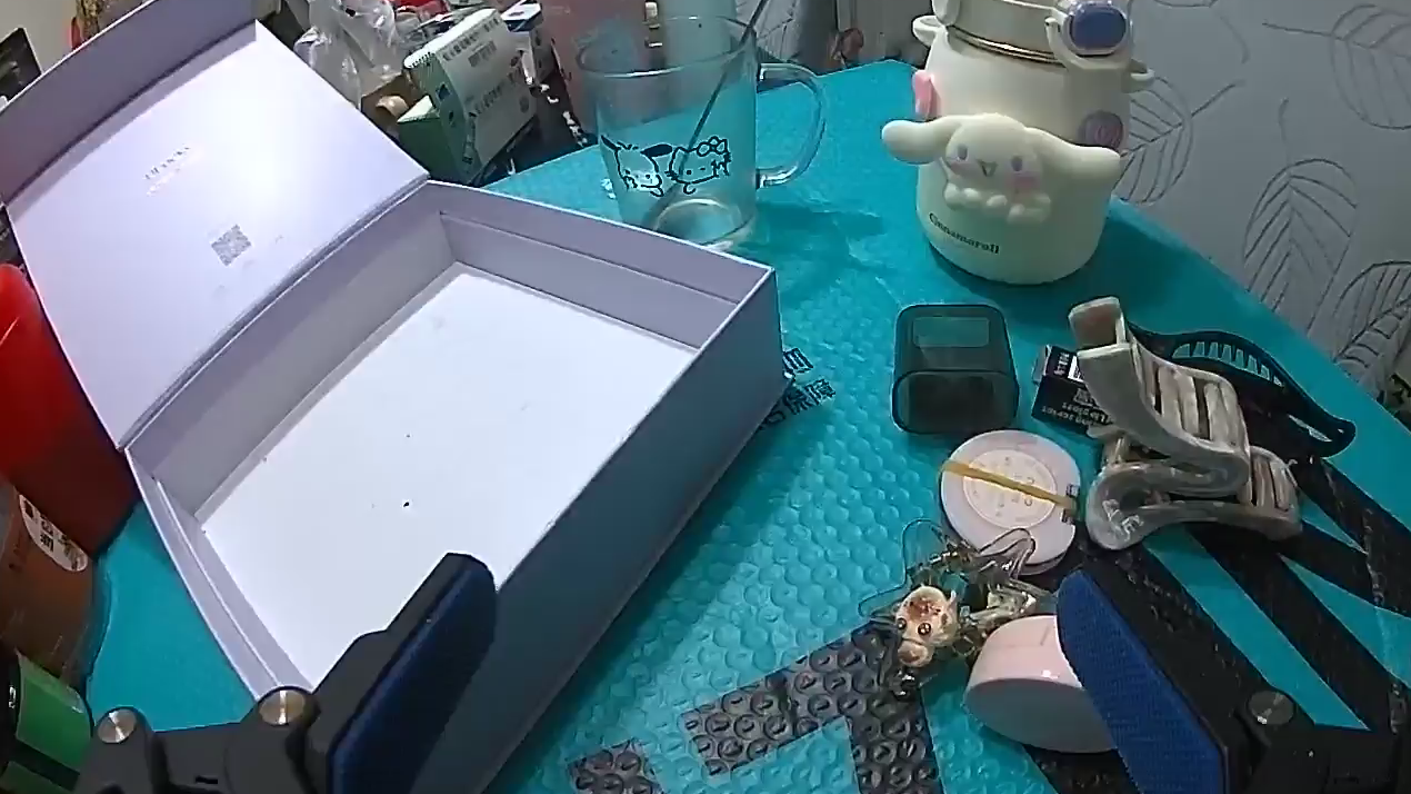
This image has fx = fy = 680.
Operator: In a left-to-right mirrored copy of this picture, which half holds the round pink compact: left or right?
Robot: left
Operator: Would lifting the round pink compact straight up in the picture leave it on the left side of the image?
Robot: no
Operator: Rejecting the object shown lower in the frame, which of the round pink compact or the charm keychain would be chosen?
Robot: the round pink compact
Operator: For someone being photographed and looking back at this camera, is the charm keychain on their left or right?
Robot: left
Operator: Plotting raw top-origin pixel (x, y) centers on a standard y-up chart, which point sits nearer the chart's bottom, the charm keychain or the white Cinnamoroll bottle at [1019, 145]?
Robot: the white Cinnamoroll bottle
